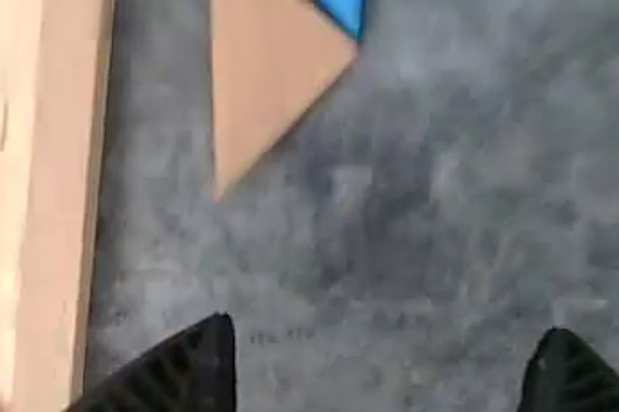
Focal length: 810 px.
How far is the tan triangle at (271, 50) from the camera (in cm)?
13.6
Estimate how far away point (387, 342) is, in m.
0.149
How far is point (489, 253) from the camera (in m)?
0.148
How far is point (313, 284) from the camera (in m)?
0.148
